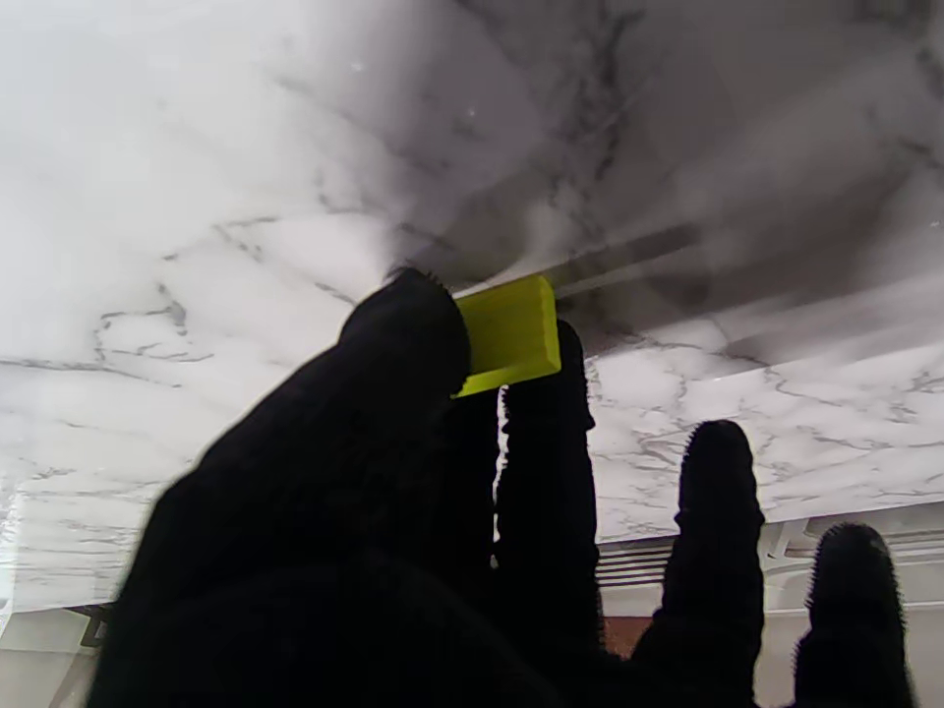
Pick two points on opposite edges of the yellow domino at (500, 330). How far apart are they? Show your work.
Real size ≈ 2.0 cm
Endpoints: (490, 288), (514, 383)
Size in pixels = √((514 - 490)² + (383 - 288)²) = 98 px
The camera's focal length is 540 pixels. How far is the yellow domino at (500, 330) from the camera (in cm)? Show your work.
Depth = focal length × real size / size in pixels = 540 × 2.0 / 98 = 11.0 cm
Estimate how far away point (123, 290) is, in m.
0.102
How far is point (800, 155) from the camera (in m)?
0.083
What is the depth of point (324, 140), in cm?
7.4
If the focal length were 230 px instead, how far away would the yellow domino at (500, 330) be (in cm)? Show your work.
Depth = focal length × real size / size in pixels = 230 × 2.0 / 98 = 4.7 cm
